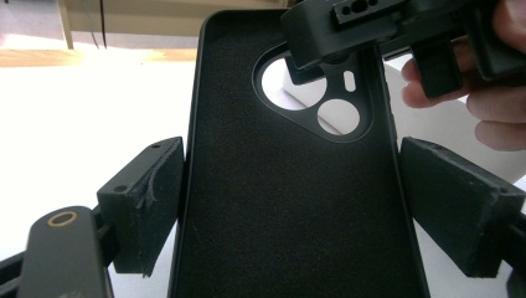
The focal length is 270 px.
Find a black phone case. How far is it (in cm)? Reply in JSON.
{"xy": [294, 227], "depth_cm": 8.3}
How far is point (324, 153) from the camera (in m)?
0.10
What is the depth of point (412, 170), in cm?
8.5
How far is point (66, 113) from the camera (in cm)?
24.2
